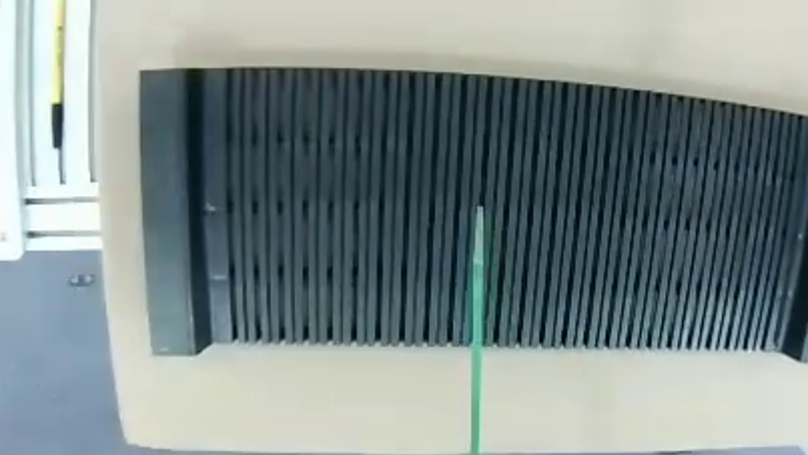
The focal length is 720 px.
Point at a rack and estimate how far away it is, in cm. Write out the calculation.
Position in the image: (339, 215)
Opposite edges: (503, 347), (505, 76)
Apparent size = sqrt((505 - 503)^2 + (347 - 76)^2) = 271 px
Real size ≈ 17.9 cm
Depth = focal length * real size / apparent size = 720 * 17.9 / 271 = 47.6 cm
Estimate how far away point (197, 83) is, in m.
0.39
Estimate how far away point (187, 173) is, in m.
0.40
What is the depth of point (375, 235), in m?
0.45
